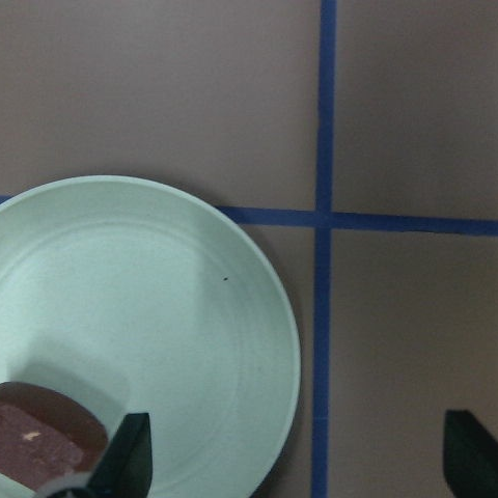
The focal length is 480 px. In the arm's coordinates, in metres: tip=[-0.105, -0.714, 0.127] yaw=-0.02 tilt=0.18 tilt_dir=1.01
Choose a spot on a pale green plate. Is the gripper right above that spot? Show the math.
Pale green plate: at (110, 291)
Where the gripper would land: (261, 360)
Gap right in the picture ≈ -0.085 m
Gap up in the picture ≈ 0.040 m
Picture right, in the arm's axes = (cos(yaw), sin(yaw)) = (cos(-0.02), sin(-0.02)) = (1.000, -0.020)
Picture up, in the arm's axes = (-sin(yaw), cos(yaw)) = (0.020, 1.000)
Move = gap right × picture right + gap up × picture up = -0.085 × (1.000, -0.020) + 0.040 × (0.020, 1.000) = (-0.084, 0.042) m
New position = tip + move = (-0.105, -0.714) + (-0.084, 0.042) = (-0.189, -0.672) m
Distance to move = √((-0.084)² + 0.042²) = 0.094 m
Lined up (within 0.02 m)? 0.094 ≥ 0.02, so no
